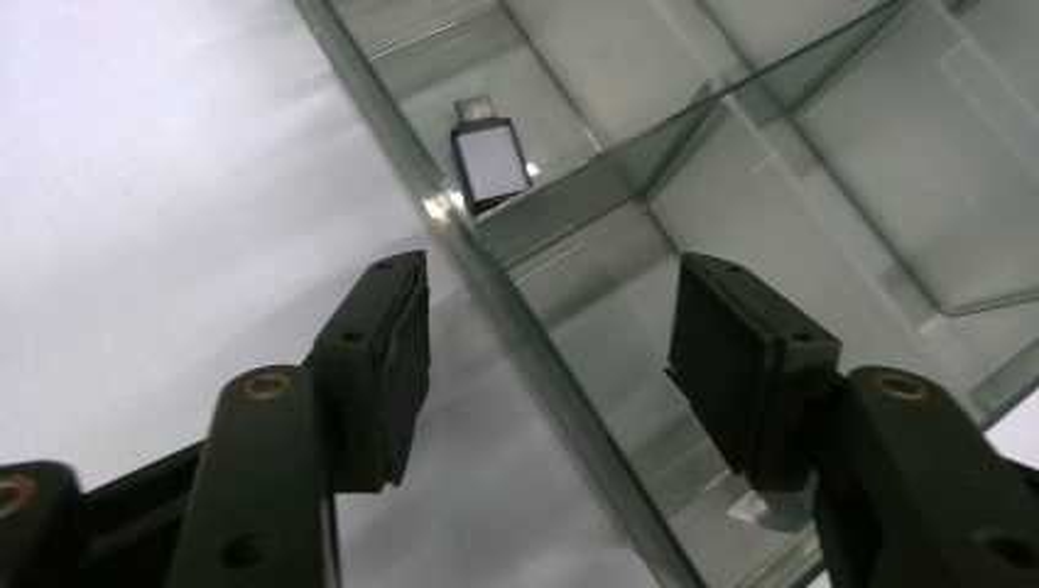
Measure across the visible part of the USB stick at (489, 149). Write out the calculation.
Physical span ≈ 1.4 cm
Edges: (456, 161), (517, 141)
Span in the image = √((517 − 456)² + (161 − 141)²) = 64 px
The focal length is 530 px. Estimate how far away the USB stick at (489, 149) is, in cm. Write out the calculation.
Distance = focal length × physical span ÷ span in the image = 530 × 1.4 ÷ 64 = 11.6 cm
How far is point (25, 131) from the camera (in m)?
0.114
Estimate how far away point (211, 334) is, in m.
0.108
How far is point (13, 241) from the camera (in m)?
0.108
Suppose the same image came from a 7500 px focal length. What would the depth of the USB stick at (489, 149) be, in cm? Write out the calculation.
Distance = focal length × physical span ÷ span in the image = 7500 × 1.4 ÷ 64 = 164.1 cm
